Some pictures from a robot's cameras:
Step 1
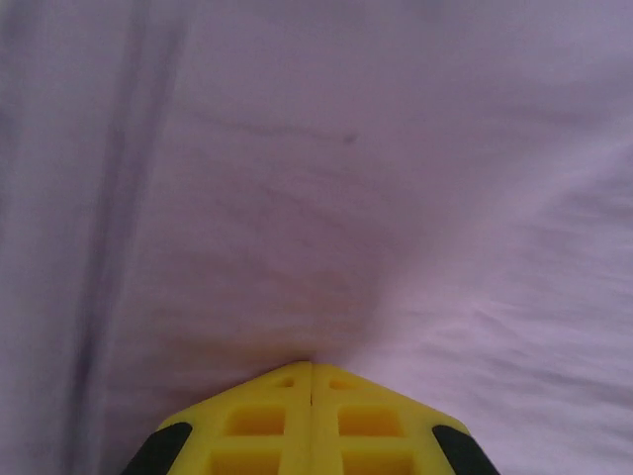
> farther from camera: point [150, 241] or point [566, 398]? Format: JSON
{"value": "point [566, 398]"}
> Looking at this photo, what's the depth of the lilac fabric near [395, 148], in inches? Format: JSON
{"value_in": 4.6}
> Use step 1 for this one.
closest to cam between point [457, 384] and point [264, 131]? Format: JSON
{"value": "point [264, 131]"}
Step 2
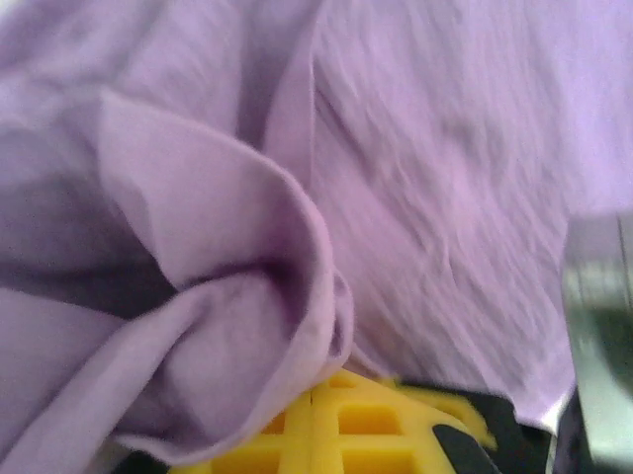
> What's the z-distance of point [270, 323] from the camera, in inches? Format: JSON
{"value_in": 3.0}
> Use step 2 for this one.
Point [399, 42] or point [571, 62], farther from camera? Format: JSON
{"value": "point [571, 62]"}
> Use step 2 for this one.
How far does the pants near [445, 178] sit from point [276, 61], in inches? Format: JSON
{"value_in": 3.3}
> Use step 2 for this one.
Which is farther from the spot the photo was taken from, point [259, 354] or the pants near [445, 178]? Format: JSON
{"value": "pants near [445, 178]"}
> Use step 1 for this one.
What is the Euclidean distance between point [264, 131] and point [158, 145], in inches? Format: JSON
{"value_in": 1.1}
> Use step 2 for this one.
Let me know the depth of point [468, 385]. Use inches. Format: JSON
{"value_in": 7.3}
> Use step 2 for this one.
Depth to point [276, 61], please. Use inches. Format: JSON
{"value_in": 4.9}
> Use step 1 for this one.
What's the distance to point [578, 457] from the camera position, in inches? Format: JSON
{"value_in": 6.0}
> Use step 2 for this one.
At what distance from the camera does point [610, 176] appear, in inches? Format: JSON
{"value_in": 8.2}
